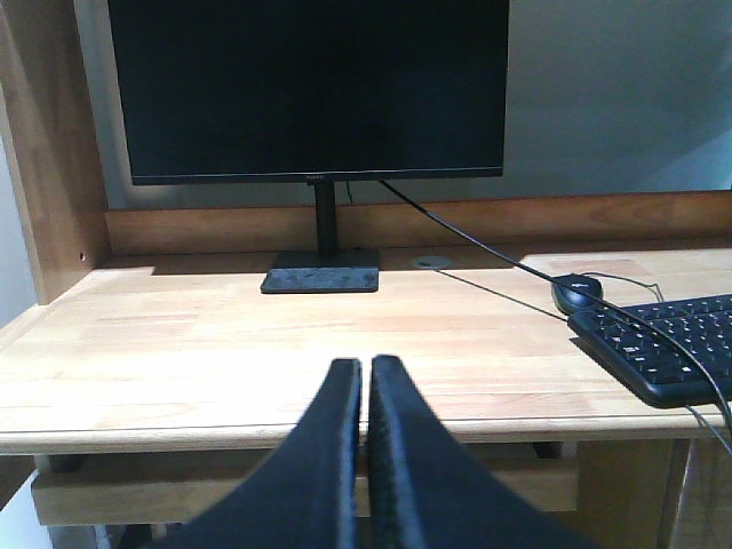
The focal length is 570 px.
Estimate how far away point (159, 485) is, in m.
0.548
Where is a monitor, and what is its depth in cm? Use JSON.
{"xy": [310, 86], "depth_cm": 79.8}
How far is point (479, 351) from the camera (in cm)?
64.6
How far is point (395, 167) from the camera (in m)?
0.839
